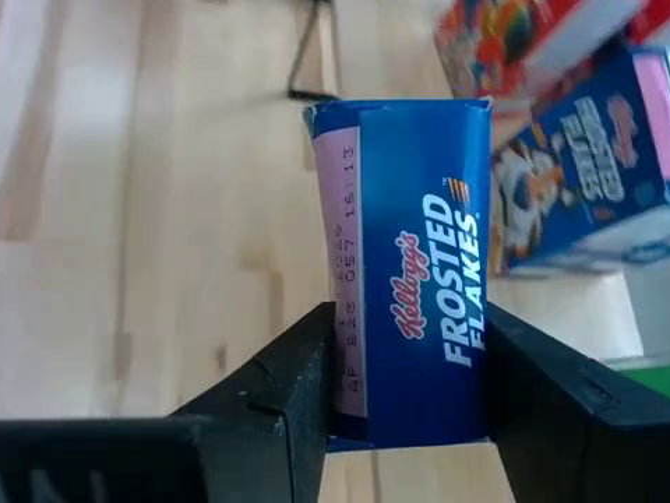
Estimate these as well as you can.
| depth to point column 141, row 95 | 39.4 centimetres |
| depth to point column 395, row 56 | 29.7 centimetres |
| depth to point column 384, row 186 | 8.5 centimetres |
